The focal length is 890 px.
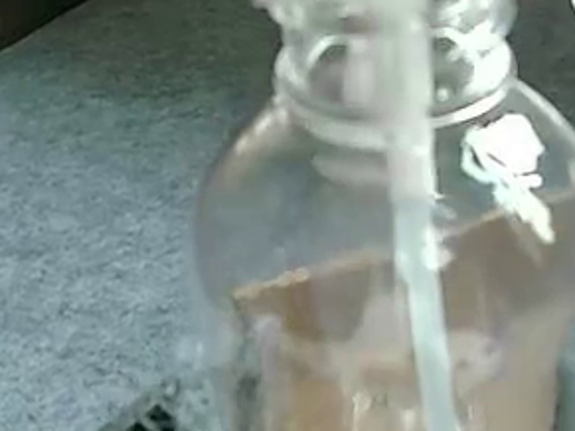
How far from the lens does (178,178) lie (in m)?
0.393

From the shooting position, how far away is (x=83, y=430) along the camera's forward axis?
28.1 cm

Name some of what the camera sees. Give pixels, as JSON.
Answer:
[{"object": "bottle", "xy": [406, 261]}]

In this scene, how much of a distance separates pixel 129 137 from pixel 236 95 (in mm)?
57

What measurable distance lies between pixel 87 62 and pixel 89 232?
0.174 meters

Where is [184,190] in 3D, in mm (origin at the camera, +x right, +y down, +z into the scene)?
(-44, -11, 384)

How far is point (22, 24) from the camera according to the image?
591 millimetres

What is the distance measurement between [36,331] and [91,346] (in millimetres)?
27

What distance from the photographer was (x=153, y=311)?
1.058 feet

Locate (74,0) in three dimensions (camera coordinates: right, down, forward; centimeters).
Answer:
(-14.4, -14.5, 61.0)

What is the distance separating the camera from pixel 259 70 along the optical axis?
0.462 m

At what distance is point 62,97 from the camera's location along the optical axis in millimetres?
483

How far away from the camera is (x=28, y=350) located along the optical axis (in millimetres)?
319

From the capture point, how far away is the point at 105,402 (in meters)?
0.290
